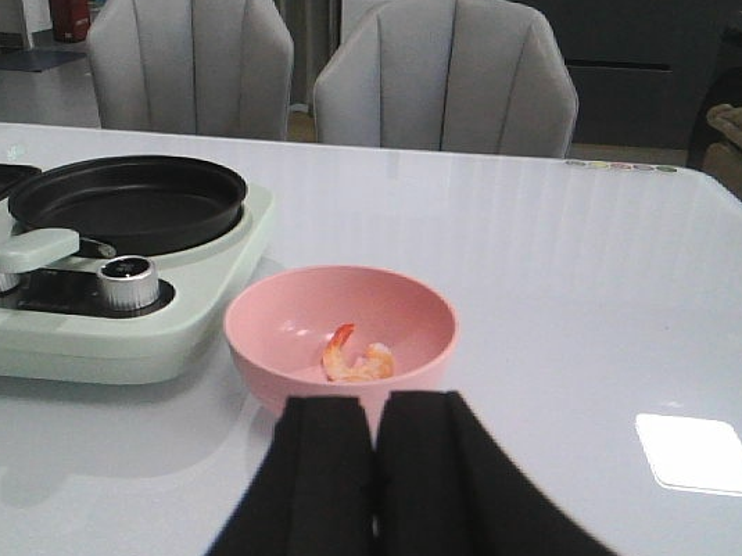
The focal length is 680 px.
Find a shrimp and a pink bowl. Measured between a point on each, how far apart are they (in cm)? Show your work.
Shrimp: pixel (376, 365), depth ≈ 41.6 cm
Pink bowl: pixel (280, 323), depth ≈ 42.4 cm
Offset in the image plane ≈ 6.4 cm
Depth offset = 42.4 - 41.6 = 0.8 cm
Total distance = sqrt(offset in the image plane^2 + depth offset^2) = sqrt(6.4^2 + 0.8^2) = 6.4 cm
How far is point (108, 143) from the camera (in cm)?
87.0
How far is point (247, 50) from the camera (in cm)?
169.9
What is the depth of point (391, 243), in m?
0.62
